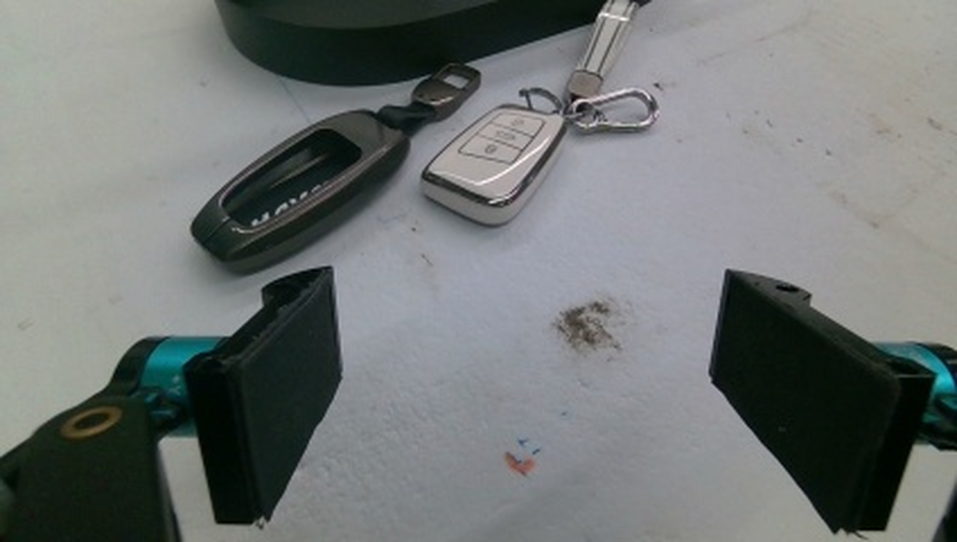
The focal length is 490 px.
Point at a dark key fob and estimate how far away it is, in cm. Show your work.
Position in the image: (281, 202)
Edge pixels: (211, 252), (389, 126)
Apparent span = √((389 - 211)² + (252 - 126)²) = 218 px
Actual span ≈ 8.3 cm
Depth = focal length × actual span / apparent span = 490 × 8.3 / 218 = 18.7 cm
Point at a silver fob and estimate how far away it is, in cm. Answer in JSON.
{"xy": [484, 175], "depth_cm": 19.0}
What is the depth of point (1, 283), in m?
0.17
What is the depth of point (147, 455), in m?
0.05
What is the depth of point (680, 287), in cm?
18.6
